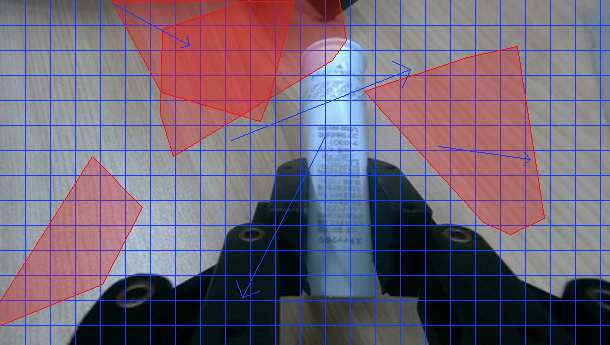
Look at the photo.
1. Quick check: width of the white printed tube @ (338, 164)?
1.8 cm.
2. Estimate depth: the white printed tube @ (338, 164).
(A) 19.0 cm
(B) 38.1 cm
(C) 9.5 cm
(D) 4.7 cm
C
